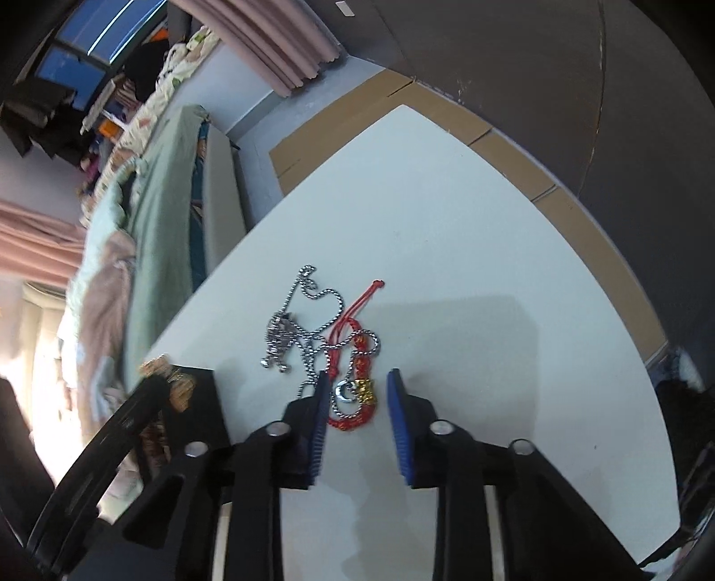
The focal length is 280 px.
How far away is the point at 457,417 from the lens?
0.389 feet

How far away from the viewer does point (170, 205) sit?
553 mm

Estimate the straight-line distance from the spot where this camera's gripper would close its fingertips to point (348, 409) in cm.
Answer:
3.0

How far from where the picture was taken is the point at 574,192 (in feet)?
1.503

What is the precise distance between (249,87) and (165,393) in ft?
5.483

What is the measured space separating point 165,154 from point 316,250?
915 millimetres

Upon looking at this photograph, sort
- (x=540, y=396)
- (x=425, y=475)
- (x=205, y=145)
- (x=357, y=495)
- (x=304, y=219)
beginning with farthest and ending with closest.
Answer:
(x=205, y=145), (x=304, y=219), (x=357, y=495), (x=540, y=396), (x=425, y=475)

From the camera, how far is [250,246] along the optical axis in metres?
0.227

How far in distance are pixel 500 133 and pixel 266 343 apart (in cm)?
80.5

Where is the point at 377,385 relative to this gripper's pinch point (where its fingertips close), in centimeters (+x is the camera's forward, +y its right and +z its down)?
(1.5, 1.0, 0.7)

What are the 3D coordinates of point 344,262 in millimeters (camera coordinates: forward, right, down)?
(172, -8, -27)

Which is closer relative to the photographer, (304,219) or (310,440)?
(310,440)

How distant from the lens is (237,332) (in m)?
0.210

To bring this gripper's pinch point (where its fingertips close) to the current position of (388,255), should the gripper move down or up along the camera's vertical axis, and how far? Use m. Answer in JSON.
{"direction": "up", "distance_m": 0.066}

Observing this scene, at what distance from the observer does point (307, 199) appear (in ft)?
0.669

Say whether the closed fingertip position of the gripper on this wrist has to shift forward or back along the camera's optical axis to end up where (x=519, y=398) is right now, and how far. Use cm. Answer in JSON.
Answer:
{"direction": "back", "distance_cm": 2.4}

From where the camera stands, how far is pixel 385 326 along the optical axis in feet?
0.488

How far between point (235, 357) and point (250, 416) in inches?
1.97

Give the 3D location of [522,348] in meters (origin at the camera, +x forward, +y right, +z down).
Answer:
(0.110, 0.077, 0.020)

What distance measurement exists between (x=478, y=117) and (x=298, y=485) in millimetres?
927

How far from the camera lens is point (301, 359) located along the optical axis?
0.172 m

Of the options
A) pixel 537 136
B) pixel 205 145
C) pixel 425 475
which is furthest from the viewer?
pixel 205 145

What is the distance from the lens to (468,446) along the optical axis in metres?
0.068

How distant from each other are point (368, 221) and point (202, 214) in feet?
2.349

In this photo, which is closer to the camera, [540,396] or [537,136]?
[540,396]

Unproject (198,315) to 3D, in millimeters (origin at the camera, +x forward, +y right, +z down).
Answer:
(247, -162, 10)

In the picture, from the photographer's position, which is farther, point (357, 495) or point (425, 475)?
point (357, 495)
